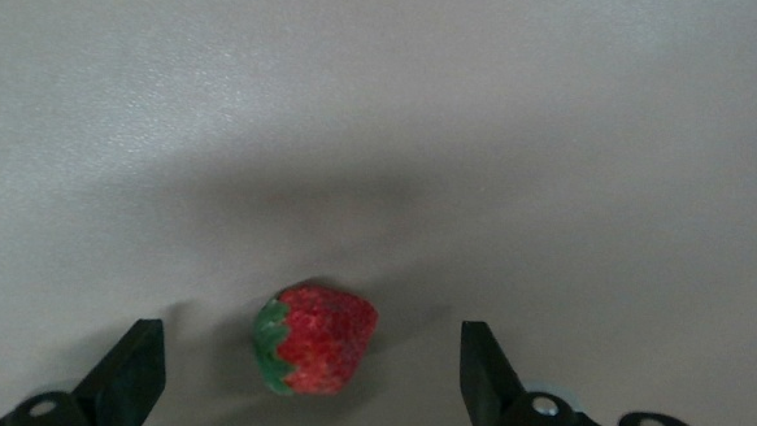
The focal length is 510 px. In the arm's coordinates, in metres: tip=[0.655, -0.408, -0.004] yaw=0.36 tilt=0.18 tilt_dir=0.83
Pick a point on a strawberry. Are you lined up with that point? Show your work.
Strawberry: pixel (313, 330)
Spot straight below the gripper: (313, 332)
Offset right in the image ≈ -0.002 m
Offset up in the image ≈ 0.007 m
Image right, in the arm's axes = (cos(yaw), sin(yaw)) = (cos(0.36), sin(0.36)) = (0.936, 0.352)
Image up, in the arm's axes = (-sin(yaw), cos(yaw)) = (-0.352, 0.936)
Move = offset right × image right + offset up × image up = -0.002 × (0.936, 0.352) + 0.007 × (-0.352, 0.936) = (-0.004, 0.006) m
New position = tip + move = (0.655, -0.408) + (-0.004, 0.006) = (0.651, -0.402) m
Distance to move = √((-0.004)² + 0.006²) = 0.007 m
Lined up (within 0.02 m)? 0.007 < 0.02, so yes
